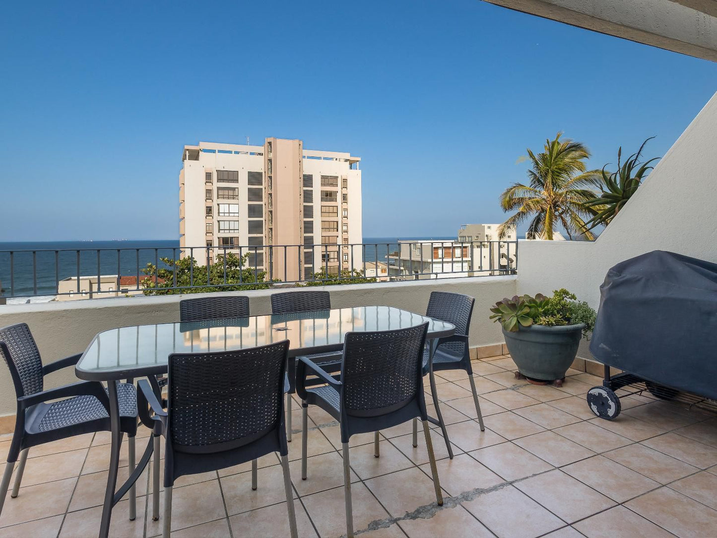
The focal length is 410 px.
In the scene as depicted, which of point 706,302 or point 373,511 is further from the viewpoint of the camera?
point 706,302

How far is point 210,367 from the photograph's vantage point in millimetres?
1428

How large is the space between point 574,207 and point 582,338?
14724mm

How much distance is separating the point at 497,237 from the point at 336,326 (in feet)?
63.4

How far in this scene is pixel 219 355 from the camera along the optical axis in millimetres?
1418

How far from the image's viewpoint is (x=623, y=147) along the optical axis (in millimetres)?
3533

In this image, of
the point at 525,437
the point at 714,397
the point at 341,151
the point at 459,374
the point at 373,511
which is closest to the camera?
the point at 373,511

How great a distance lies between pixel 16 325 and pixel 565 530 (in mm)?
2617

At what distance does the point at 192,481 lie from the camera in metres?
2.15

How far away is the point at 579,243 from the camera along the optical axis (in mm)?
3893

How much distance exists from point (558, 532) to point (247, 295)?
2.69 m

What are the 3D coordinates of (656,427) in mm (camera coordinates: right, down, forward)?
(1967, 1047, 2730)

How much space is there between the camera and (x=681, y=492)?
199cm

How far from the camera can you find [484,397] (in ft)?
10.8

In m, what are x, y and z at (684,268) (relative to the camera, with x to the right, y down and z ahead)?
(1.97, 0.00, 2.49)

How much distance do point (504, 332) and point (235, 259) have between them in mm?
4209

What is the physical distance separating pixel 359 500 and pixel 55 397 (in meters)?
1.42

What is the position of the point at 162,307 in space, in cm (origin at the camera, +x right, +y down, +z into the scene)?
(-153, 30, 324)

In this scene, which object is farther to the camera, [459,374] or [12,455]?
[459,374]

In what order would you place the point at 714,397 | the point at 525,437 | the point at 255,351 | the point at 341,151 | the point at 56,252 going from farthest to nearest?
1. the point at 341,151
2. the point at 56,252
3. the point at 525,437
4. the point at 714,397
5. the point at 255,351

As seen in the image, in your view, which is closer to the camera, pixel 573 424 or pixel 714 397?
pixel 714 397

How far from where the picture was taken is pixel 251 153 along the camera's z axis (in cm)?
3862

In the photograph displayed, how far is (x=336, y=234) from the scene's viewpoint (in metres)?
40.5
